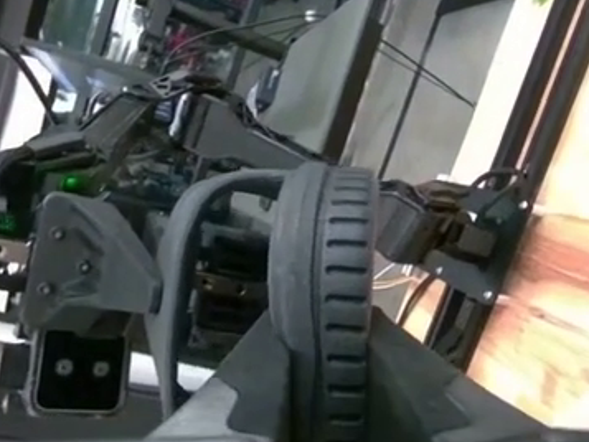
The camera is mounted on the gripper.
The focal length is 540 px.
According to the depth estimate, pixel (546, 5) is 69.4 centimeters from the camera.
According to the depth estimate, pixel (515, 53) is 72.0 centimeters from the camera.
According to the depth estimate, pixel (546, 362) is 52.7 centimeters from the camera.
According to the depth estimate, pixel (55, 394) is 23.3 centimeters from the camera.
